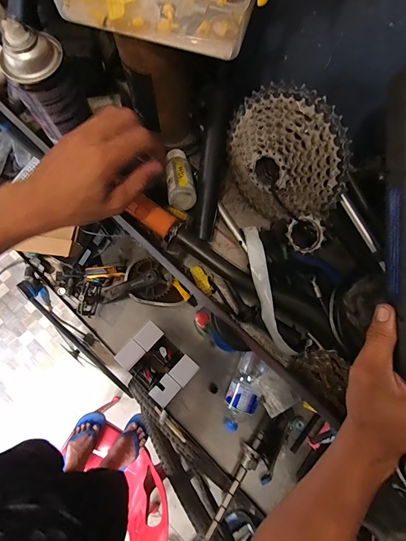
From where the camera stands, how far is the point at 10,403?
5.316 feet

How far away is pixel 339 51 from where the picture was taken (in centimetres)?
32.1

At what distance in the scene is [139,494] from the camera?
1147 mm

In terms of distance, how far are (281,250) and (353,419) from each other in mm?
204

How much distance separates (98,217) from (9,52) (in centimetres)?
17.6

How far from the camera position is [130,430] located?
1.20 m

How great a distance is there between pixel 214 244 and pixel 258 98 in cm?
18.4

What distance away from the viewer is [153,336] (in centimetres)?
88.6

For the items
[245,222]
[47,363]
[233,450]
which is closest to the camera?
[245,222]

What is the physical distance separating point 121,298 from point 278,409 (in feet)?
1.85

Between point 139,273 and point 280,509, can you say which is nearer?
point 280,509

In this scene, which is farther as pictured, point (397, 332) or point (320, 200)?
point (320, 200)

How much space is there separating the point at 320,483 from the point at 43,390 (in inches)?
67.43

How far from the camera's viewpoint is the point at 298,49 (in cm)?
34.7

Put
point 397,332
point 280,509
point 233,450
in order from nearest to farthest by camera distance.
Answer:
1. point 397,332
2. point 280,509
3. point 233,450

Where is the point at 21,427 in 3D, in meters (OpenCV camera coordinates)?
(-0.931, 0.806, 1.579)

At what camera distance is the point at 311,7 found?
310 millimetres

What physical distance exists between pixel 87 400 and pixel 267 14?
1775 millimetres

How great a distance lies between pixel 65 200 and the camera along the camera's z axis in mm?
284

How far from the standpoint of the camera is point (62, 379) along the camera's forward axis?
1675 mm

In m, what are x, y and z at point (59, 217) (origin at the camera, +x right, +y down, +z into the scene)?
(-0.135, -0.050, 0.290)

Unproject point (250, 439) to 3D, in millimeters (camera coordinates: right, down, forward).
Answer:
(138, 492, 897)

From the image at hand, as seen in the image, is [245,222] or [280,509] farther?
[245,222]
